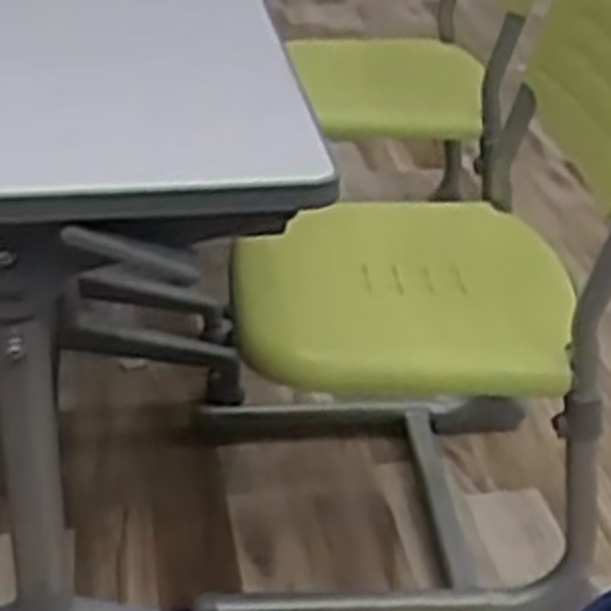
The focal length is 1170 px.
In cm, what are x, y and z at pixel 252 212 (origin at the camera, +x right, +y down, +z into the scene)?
(-3.6, -6.2, 78.3)

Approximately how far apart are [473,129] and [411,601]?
26.61 inches

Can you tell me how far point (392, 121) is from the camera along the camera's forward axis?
1532 mm

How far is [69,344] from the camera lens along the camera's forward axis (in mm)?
1463

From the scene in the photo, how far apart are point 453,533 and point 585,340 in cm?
41.0

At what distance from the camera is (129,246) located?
0.81 meters

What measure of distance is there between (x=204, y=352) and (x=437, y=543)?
0.38 m

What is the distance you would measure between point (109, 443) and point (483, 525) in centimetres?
47.4

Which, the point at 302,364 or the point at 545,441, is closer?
the point at 302,364

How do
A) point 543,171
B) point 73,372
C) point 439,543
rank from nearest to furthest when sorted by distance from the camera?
point 439,543
point 73,372
point 543,171

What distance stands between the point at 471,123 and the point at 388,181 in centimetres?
26.4

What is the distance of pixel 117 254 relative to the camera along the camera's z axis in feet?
2.67

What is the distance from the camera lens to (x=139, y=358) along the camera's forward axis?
153.6cm

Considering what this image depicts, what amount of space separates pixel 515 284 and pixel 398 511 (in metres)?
0.35

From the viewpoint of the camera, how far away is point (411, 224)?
1208mm

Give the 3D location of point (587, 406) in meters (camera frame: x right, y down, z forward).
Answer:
(0.254, 0.092, 1.071)

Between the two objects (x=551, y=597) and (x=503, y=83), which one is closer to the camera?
(x=551, y=597)

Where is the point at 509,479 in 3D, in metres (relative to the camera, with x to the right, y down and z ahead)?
(0.244, 0.209, 1.410)

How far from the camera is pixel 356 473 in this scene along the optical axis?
4.884 ft

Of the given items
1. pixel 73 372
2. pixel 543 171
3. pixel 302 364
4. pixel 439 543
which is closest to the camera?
pixel 302 364

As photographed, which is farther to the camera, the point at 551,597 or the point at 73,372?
the point at 73,372

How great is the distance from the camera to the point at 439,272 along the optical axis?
1197 millimetres

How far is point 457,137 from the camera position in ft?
5.29
